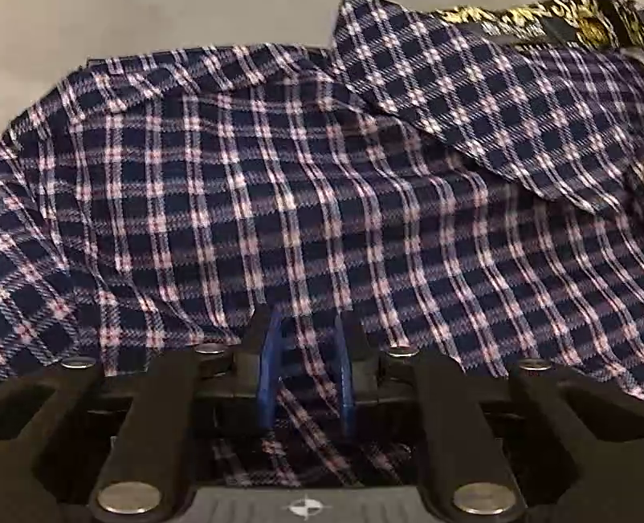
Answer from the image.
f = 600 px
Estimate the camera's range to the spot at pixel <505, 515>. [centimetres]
5.9 centimetres from the camera.
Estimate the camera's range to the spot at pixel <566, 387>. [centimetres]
8.5 centimetres from the camera.
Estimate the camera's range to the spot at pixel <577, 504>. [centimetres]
5.9 centimetres from the camera.
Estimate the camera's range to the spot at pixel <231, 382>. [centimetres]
9.8 centimetres from the camera.
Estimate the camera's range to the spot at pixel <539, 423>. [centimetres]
7.7 centimetres from the camera.
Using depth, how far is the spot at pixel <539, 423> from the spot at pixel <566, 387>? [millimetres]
Estimated: 11 millimetres.
